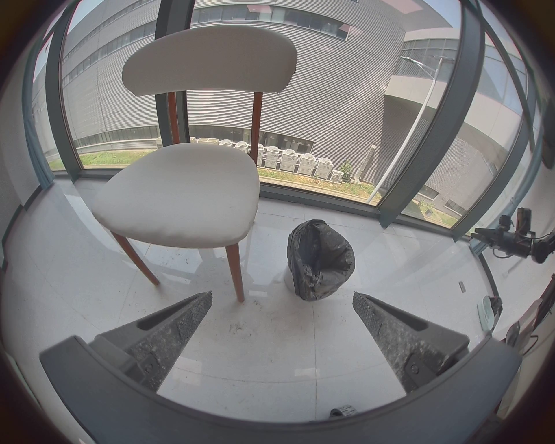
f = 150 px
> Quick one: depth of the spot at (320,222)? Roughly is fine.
around 549 mm
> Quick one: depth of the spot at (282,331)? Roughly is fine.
around 488 mm
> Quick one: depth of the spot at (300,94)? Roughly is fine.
around 580 mm
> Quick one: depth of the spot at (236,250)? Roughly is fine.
around 300 mm
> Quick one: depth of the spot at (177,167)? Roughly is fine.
around 302 mm
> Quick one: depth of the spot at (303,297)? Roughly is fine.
around 394 mm
